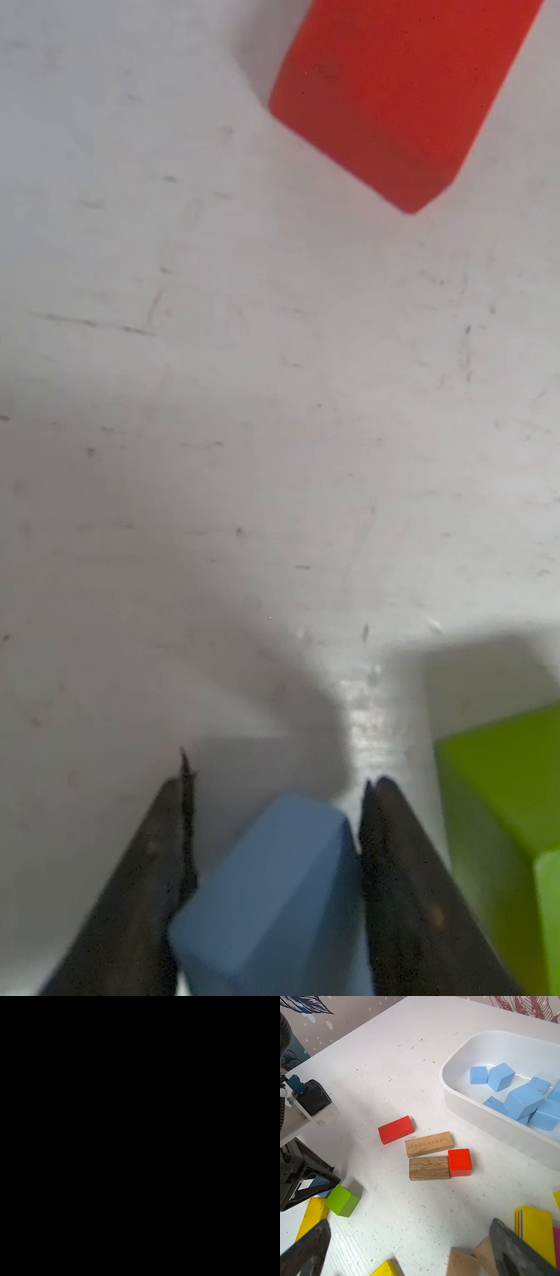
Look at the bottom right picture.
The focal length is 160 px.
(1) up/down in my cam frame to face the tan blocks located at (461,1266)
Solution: down
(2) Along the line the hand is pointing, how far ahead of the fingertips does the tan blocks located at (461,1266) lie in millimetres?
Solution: 30 millimeters
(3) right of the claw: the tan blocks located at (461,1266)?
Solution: yes
